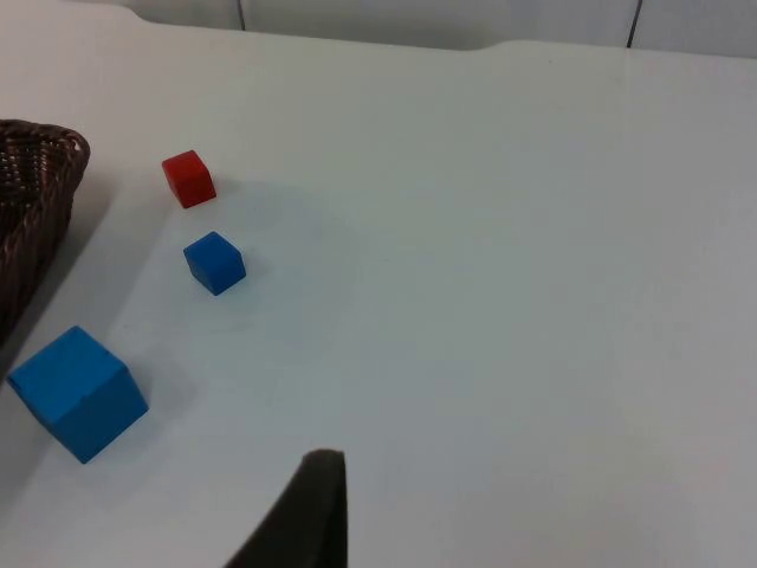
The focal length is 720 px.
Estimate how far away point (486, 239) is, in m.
0.549
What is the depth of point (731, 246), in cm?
53.8
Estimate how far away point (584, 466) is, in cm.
42.4
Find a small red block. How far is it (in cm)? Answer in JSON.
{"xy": [187, 178], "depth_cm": 56.0}
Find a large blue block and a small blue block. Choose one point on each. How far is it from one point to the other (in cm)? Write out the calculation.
Large blue block: at (78, 392), depth ≈ 40.7 cm
Small blue block: at (214, 260), depth ≈ 50.3 cm
Gap in the image plane ≈ 9.6 cm
Depth gap = 50.3 - 40.7 = 9.6 cm
Total distance = sqrt(gap in the image plane^2 + depth gap^2) = sqrt(9.6^2 + 9.6^2) = 13.6 cm
